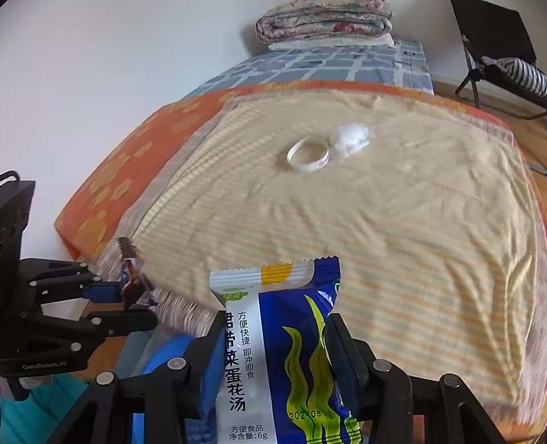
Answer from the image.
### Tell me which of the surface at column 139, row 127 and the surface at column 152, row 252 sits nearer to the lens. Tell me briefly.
The surface at column 152, row 252, it seems.

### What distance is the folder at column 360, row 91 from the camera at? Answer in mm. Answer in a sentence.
This photo doesn't show any folder.

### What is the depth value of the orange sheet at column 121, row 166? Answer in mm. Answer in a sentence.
I'd say 604 mm.

